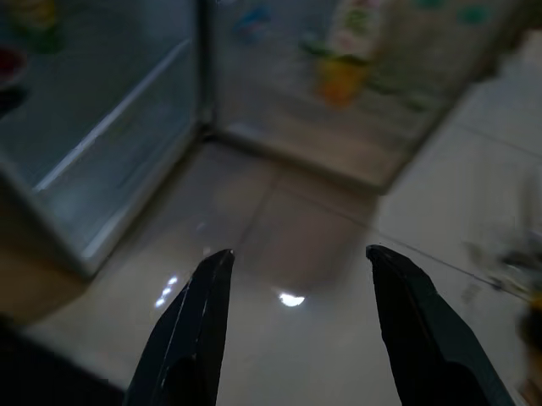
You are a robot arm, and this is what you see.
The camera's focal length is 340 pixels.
Quick one: depth of the spot at pixel <235, 159> in centimeters? Format: JSON
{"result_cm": 89.7}
So how far away from us is the spot at pixel <129, 213> in this picture in centimeters? Format: JSON
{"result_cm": 71.3}
Estimate how far from the lens the spot at pixel <194, 101> is. In centimeters, please. Format: JSON
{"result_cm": 79.1}
From the camera's point of view, which is nearer: the spot at pixel <367, 57> or the spot at pixel <108, 186>? Format: JSON
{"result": "spot at pixel <367, 57>"}
Order the spot at pixel <134, 154> and the spot at pixel <248, 245> by distance to the camera: which is closest? Format: JSON
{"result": "spot at pixel <134, 154>"}
Find the real distance, not the image one, between the spot at pixel <108, 186> and the spot at pixel <129, 213>. In centimeters, please. Format: JSON
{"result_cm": 10.8}
